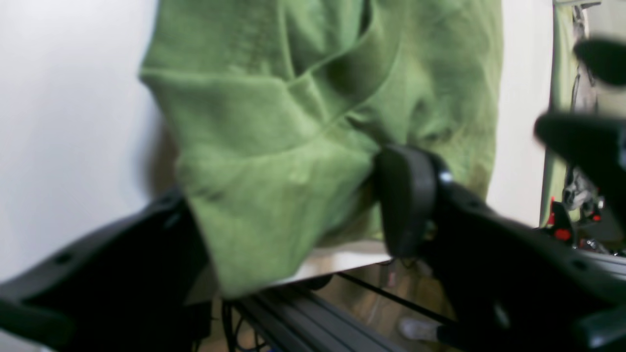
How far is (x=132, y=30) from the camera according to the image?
0.281 ft

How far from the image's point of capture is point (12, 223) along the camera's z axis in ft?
0.23

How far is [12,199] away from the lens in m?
0.07

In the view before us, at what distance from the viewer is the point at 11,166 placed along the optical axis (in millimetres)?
70
